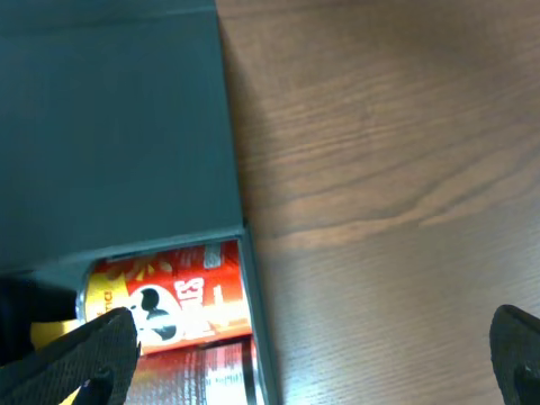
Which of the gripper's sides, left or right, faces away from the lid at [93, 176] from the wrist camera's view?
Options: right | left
right
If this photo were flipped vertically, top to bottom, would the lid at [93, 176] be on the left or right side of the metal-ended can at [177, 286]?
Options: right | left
left
